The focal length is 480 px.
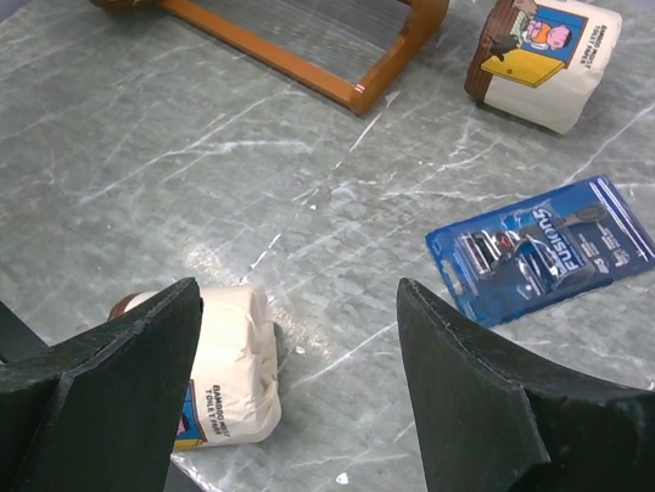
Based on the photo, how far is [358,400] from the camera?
0.404m

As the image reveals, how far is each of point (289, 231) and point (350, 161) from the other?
102 millimetres

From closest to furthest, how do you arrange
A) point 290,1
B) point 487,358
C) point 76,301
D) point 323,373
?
point 487,358 → point 323,373 → point 76,301 → point 290,1

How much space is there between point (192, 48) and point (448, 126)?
1.064 ft

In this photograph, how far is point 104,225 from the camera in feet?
1.576

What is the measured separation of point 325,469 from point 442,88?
409mm

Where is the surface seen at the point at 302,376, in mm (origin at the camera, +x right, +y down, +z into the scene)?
(-22, 112, 413)

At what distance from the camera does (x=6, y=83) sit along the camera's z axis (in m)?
0.567

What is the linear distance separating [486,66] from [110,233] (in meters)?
0.406

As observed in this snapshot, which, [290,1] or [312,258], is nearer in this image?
[312,258]

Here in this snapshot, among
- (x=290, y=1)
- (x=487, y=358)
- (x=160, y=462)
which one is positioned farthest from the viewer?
(x=290, y=1)

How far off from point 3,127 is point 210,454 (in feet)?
1.458

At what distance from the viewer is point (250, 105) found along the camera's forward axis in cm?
53.7

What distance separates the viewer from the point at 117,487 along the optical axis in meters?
0.089

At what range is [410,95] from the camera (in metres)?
0.535

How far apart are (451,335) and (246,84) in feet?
1.679

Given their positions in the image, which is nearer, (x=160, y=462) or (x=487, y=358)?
(x=487, y=358)

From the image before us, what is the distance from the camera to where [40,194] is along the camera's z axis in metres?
0.499

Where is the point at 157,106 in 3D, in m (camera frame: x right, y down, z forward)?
(-0.197, -0.161, 0.542)

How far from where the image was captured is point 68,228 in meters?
0.481

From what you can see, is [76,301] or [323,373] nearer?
[323,373]

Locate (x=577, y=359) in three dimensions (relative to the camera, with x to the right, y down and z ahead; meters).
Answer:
(0.212, 0.096, 0.412)

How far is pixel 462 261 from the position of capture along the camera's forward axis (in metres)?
0.447
